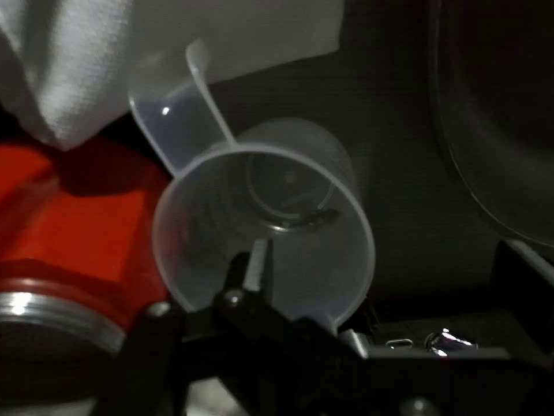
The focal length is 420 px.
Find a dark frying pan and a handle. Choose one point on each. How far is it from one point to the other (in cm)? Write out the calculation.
Dark frying pan: pixel (551, 68), depth ≈ 23.6 cm
Handle: pixel (175, 110), depth ≈ 16.5 cm
Offset across the image ≈ 19.3 cm
Depth offset = 23.6 − 16.5 = 7.1 cm
Distance = √(offset across the image² + depth offset²) = √(19.3² + 7.1²) = 20.6 cm
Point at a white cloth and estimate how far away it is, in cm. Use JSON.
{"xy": [46, 47], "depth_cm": 12.3}
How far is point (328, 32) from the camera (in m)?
0.190
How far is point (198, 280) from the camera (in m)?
0.178
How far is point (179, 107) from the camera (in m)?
0.166
